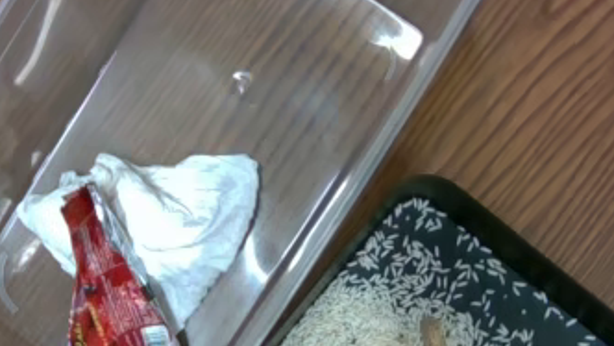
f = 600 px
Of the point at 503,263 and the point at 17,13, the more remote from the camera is the point at 503,263.
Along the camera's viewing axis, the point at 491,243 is 35 cm out.
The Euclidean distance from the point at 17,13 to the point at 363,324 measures 25 cm.
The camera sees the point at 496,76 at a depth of 37 cm.
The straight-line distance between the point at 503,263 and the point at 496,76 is 11 cm.
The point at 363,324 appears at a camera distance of 35 cm.
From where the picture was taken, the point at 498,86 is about 37 cm away.
